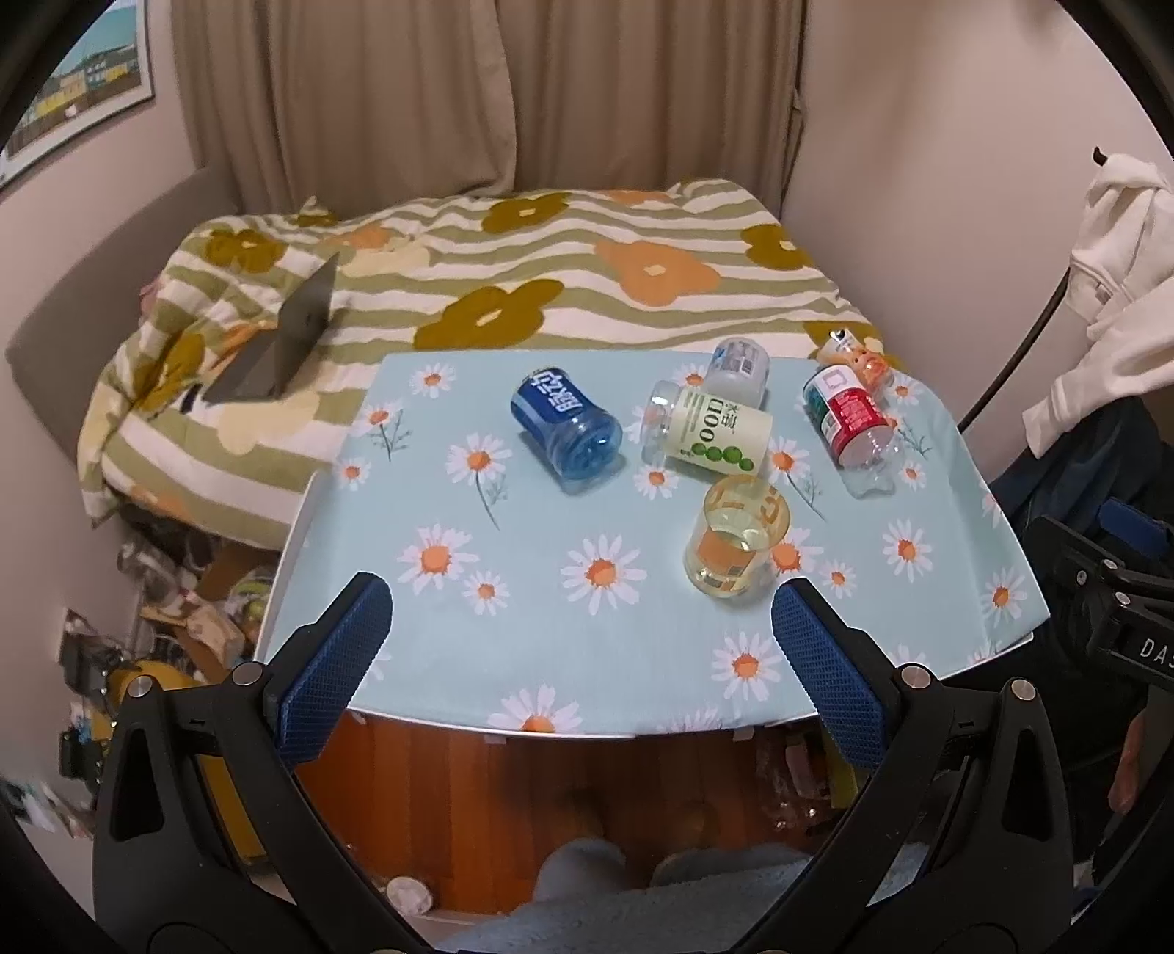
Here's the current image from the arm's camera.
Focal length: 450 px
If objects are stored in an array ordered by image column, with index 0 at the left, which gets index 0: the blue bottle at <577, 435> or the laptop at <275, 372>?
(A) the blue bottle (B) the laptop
B
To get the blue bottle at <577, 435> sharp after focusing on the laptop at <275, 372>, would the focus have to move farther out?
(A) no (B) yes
A
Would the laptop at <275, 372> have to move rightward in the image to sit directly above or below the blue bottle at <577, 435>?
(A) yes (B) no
A
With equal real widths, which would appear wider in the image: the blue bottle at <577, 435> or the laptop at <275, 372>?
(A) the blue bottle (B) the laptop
A
